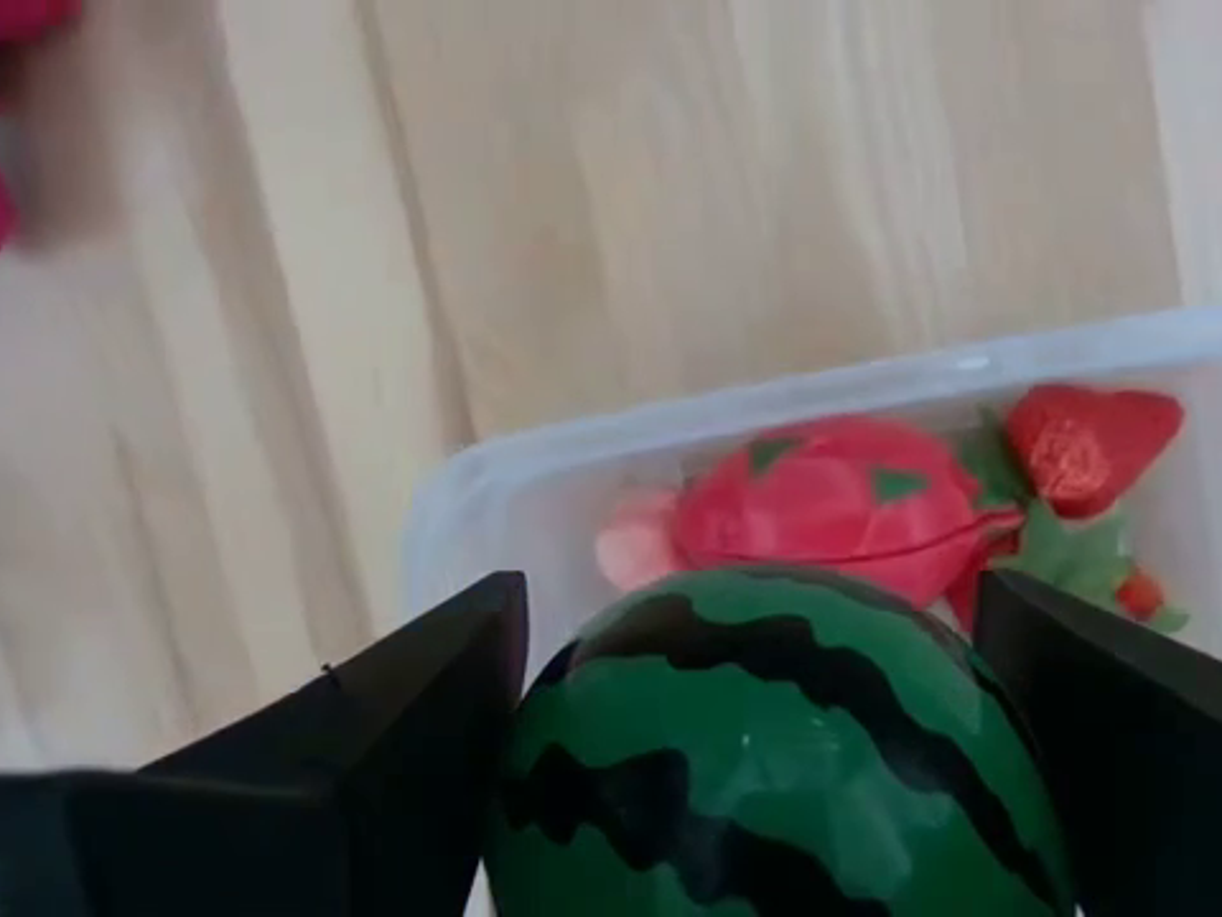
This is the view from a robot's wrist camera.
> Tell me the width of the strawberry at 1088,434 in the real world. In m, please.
0.030
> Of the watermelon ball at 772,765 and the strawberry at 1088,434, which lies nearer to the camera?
watermelon ball
